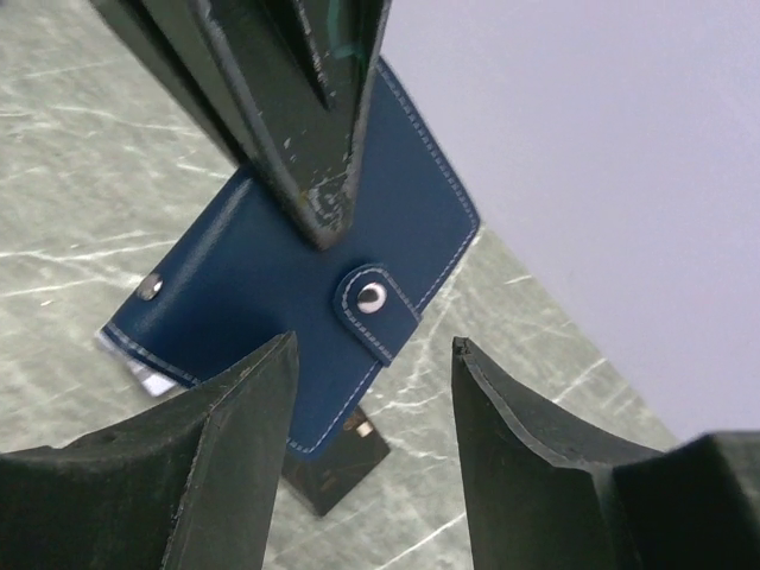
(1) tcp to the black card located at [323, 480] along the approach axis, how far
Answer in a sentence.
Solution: Along where the gripper points, the separation between its tips and the black card located at [323, 480] is 49mm.
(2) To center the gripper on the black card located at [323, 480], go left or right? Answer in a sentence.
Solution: Relative to the gripper, the black card located at [323, 480] is on the left.
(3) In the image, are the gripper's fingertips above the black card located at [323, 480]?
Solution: Yes.
